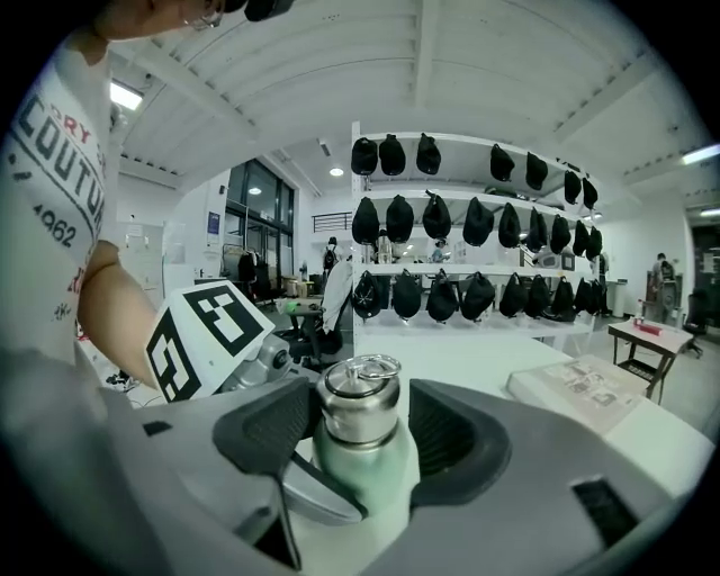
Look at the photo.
The depth of point <281, 363> is 5.0 inches.
The depth of point <376, 195> is 33.8 inches.
The depth of the steel lid near <358, 399> is 3.7 inches.
The depth of point <284, 352> is 5.1 inches.
